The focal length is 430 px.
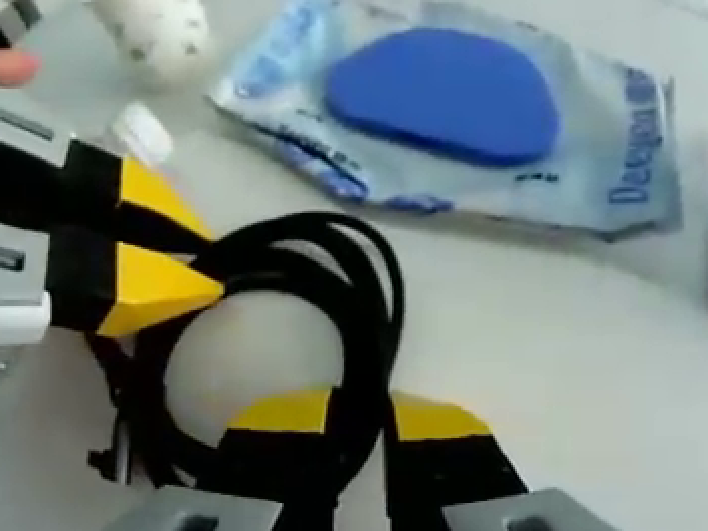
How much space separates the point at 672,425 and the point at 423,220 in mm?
123

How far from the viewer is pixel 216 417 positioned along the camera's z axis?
0.14 meters

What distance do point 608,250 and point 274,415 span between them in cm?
12.9

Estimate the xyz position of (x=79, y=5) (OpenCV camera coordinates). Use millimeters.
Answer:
(-356, -316, 384)

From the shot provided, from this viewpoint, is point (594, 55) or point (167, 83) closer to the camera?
point (594, 55)

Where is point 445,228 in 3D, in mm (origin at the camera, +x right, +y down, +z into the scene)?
(35, -14, 158)

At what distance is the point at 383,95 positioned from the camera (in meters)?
0.18

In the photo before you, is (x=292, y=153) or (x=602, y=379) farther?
(x=292, y=153)

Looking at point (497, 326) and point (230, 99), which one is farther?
point (230, 99)

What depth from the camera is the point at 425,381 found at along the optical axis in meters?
0.14

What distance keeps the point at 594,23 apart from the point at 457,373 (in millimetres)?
223

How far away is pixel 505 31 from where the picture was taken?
0.18 metres

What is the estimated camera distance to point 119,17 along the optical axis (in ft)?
0.58

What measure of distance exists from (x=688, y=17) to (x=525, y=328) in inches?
10.52

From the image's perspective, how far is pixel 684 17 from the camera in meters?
0.19

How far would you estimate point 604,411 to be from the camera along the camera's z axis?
0.384 feet

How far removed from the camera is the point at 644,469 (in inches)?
4.11

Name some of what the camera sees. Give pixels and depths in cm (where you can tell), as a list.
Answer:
- white-capped bottle (143,135): 16.3 cm
- cable (373,286)
- paper cup (159,5): 18.1 cm
